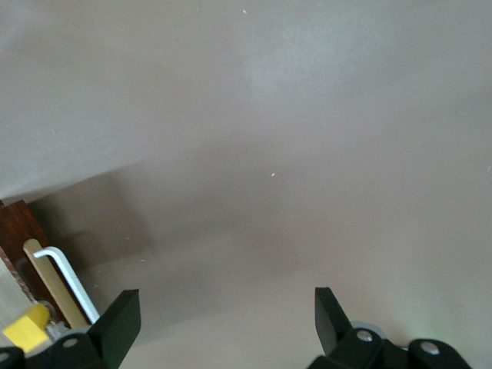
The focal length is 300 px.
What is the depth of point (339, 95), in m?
0.503
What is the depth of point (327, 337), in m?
0.131
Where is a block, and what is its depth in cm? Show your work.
Position in the image: (27, 326)
Endpoints: (21, 316), (43, 342)
Apparent size = √((43 − 21)² + (342 − 316)²) = 34 px
Real size ≈ 5.3 cm
Distance = focal length × real size / apparent size = 300 × 5.3 / 34 = 46.8 cm
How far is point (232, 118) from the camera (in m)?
0.519
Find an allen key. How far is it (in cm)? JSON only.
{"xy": [65, 277], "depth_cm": 48.0}
